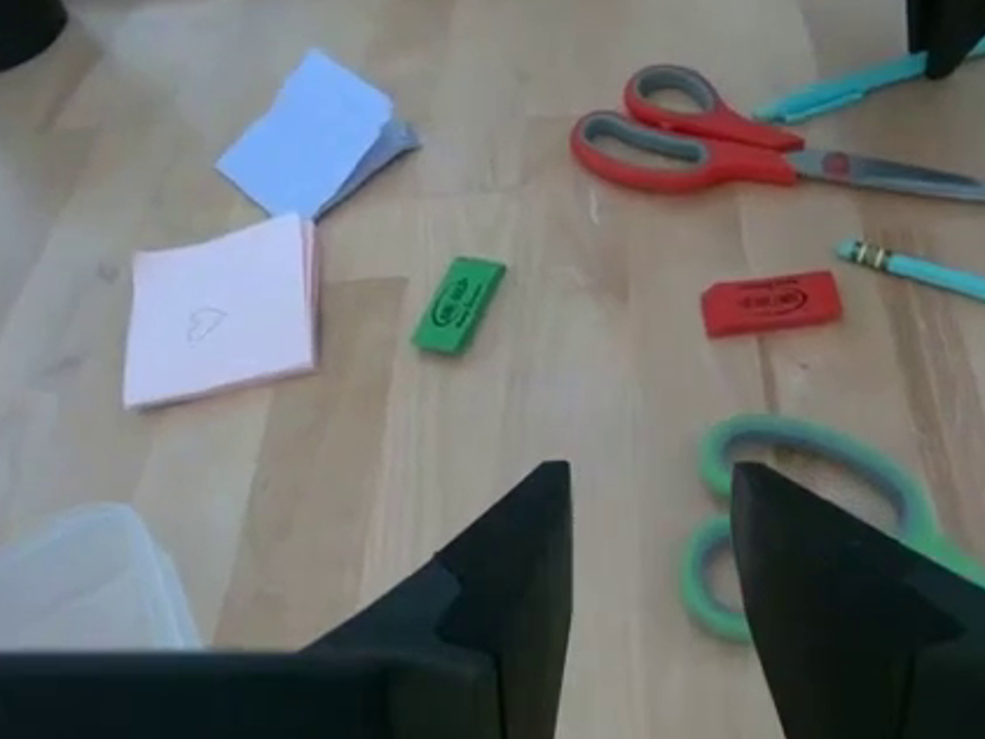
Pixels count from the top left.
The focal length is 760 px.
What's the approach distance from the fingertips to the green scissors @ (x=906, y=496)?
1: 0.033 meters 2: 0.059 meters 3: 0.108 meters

3

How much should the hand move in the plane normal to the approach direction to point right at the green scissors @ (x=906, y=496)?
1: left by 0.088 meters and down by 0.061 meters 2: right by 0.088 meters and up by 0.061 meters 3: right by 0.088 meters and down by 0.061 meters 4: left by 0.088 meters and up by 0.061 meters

3

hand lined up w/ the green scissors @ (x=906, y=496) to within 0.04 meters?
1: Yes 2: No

2

